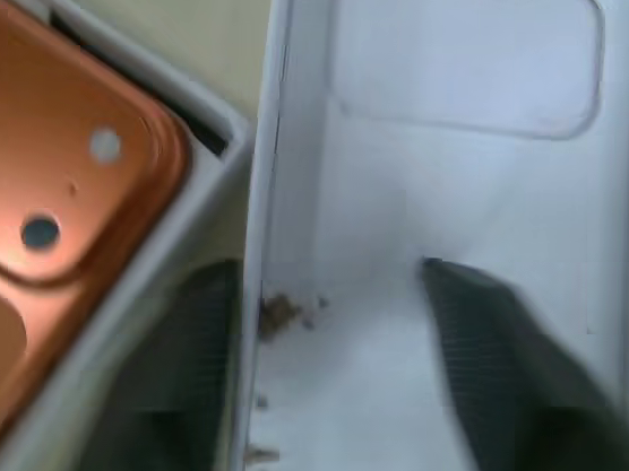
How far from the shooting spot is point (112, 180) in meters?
0.088

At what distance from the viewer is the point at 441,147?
4.34 inches

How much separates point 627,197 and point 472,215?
41mm

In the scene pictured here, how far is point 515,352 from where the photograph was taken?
6.7 centimetres

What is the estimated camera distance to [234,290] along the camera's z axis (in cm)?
8.6

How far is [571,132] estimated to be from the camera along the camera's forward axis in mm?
115

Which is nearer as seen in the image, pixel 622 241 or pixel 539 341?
pixel 539 341

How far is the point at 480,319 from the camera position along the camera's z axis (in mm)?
77

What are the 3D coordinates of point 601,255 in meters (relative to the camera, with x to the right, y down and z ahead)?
(0.072, 0.005, 0.114)

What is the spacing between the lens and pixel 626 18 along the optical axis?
118 millimetres

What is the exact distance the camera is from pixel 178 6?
10.9 cm

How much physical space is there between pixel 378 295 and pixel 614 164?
0.230 ft

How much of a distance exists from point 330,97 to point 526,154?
0.051m

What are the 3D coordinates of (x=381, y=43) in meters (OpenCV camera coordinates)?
(0.016, -0.047, 0.109)

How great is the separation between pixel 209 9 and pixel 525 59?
79 millimetres

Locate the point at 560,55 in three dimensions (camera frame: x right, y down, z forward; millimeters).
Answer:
(62, -45, 115)

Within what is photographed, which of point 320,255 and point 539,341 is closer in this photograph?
point 539,341

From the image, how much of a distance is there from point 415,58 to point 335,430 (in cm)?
8.9

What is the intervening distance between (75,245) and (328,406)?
62 millimetres

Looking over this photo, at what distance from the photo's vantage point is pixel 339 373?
9.7 cm
